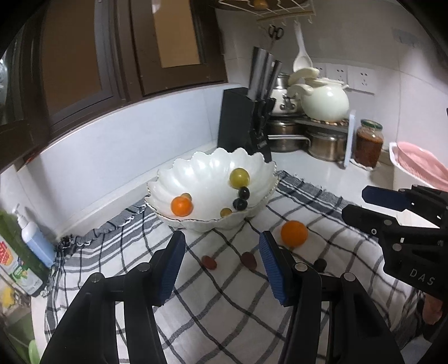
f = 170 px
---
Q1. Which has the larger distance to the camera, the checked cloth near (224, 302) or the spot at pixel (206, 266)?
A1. The spot at pixel (206, 266)

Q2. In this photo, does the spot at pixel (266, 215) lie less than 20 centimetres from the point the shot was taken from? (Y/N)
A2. N

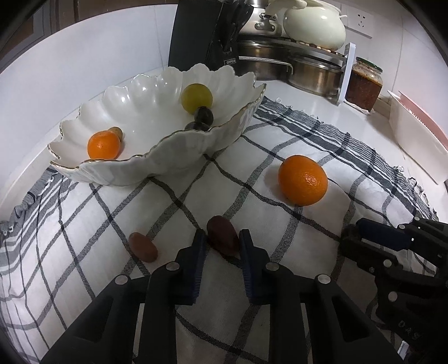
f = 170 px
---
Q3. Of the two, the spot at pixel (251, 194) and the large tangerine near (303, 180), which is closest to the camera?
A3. The large tangerine near (303, 180)

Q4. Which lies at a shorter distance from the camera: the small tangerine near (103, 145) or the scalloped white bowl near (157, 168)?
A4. The scalloped white bowl

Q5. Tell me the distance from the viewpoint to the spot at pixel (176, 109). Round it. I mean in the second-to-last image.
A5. 44 centimetres

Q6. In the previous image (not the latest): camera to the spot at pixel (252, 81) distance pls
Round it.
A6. 32 centimetres

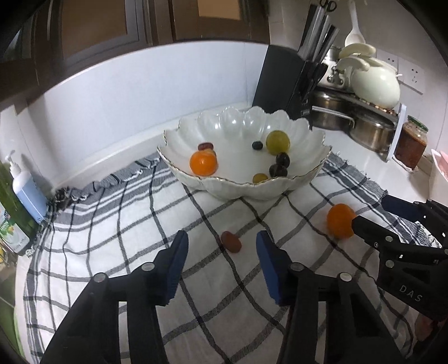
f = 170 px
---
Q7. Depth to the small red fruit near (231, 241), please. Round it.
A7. 18 centimetres

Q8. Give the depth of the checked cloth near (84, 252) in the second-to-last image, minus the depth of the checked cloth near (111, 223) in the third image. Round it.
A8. -11 centimetres

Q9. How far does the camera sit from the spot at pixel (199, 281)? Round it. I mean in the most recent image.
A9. 16 centimetres

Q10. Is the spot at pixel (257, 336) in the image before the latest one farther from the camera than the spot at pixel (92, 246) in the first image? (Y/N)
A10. N

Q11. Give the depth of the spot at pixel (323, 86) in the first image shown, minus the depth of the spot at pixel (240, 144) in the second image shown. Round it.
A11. 14 centimetres

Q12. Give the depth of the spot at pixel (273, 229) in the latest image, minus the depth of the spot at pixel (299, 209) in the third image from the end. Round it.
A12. -12 centimetres

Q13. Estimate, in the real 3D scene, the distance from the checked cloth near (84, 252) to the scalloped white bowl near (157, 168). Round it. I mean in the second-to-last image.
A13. 11 centimetres

